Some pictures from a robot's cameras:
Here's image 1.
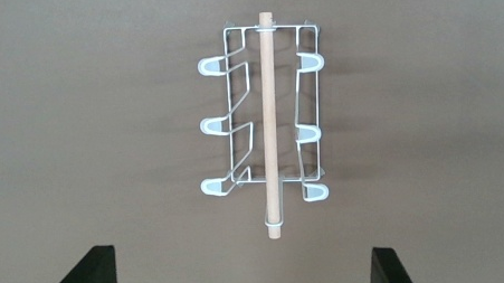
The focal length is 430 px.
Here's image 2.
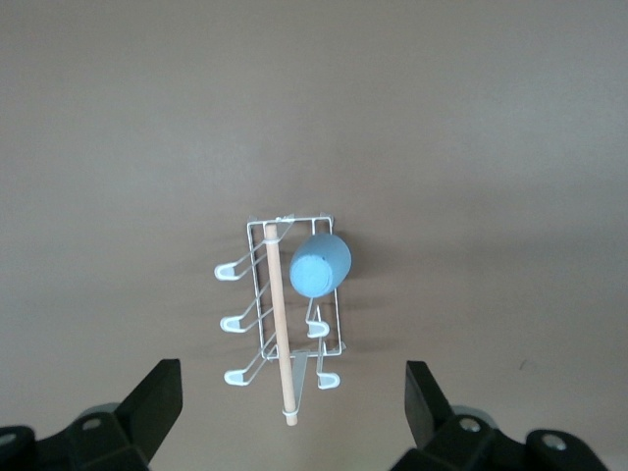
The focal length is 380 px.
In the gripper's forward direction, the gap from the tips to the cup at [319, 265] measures 0.29 m.
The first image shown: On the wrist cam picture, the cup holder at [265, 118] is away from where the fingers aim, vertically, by 0.03 m up.
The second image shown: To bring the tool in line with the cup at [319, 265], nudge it right.
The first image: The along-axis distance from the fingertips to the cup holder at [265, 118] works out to 0.30 m.
